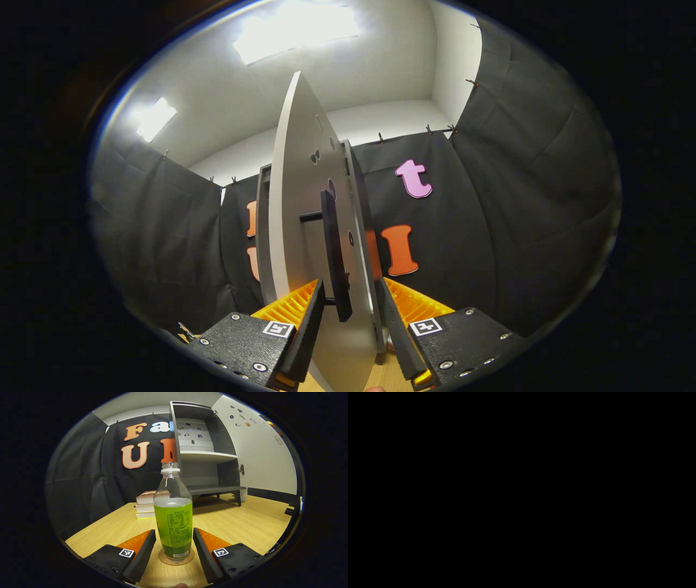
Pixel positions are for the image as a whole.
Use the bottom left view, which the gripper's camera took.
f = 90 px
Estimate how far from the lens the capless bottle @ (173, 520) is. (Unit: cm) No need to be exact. Roughly 11 centimeters from the viewpoint.
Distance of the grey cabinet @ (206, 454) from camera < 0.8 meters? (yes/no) yes
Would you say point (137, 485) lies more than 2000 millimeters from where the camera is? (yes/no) no
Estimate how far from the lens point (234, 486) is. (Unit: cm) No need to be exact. Point (234, 486) sits about 42 centimeters away.
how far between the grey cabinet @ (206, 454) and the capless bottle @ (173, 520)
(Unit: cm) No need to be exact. 37 centimeters
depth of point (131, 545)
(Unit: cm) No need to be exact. 8 centimeters or so.
